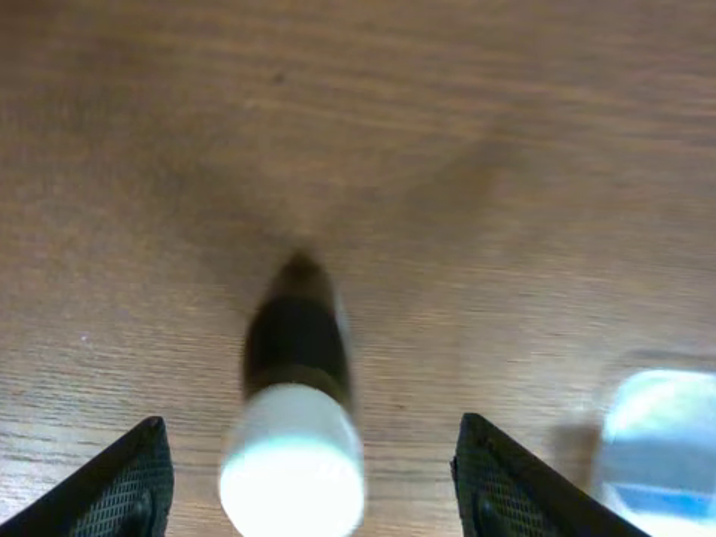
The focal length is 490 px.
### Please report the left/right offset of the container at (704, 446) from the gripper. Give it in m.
right: 0.177 meters

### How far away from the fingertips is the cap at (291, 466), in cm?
0.7 centimeters

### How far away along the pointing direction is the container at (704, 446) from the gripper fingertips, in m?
0.091 meters

